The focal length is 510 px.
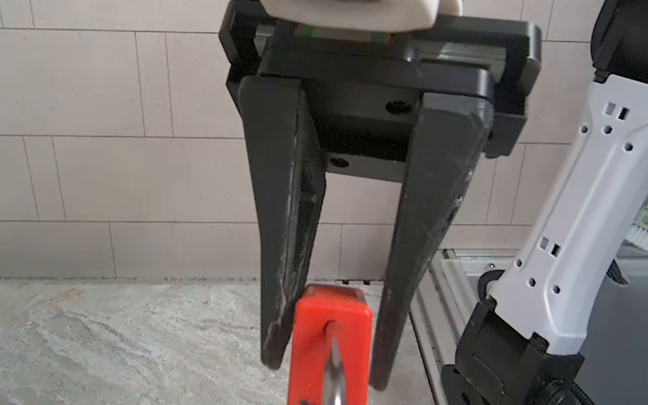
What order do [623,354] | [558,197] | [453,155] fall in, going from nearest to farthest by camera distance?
[453,155]
[558,197]
[623,354]

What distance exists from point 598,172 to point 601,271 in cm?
7.1

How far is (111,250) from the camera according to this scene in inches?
29.85

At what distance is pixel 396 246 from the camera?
0.150 metres

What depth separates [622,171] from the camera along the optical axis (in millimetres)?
364

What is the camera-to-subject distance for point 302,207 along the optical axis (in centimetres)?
17.2

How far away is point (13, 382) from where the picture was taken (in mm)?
563

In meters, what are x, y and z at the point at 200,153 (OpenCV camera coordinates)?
(-0.171, -0.065, 0.700)

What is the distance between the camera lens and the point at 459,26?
15.5cm

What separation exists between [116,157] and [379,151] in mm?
588

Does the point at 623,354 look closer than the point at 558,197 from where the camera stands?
No

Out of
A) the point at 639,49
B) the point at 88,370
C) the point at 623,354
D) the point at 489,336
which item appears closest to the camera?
the point at 639,49

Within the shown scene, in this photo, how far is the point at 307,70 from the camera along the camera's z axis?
154mm

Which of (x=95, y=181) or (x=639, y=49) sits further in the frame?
(x=95, y=181)

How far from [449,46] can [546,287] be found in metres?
0.289

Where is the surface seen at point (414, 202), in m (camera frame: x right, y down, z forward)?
(0.025, -0.001, 0.148)

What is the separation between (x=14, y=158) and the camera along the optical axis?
2.248ft

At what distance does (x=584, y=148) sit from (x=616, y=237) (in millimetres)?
65

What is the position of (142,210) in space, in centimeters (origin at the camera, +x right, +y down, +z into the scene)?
(-25.9, 0.7, 73.3)

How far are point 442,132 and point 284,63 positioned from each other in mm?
52

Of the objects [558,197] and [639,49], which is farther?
[558,197]

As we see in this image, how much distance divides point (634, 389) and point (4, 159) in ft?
2.649

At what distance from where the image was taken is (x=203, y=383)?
57.2cm
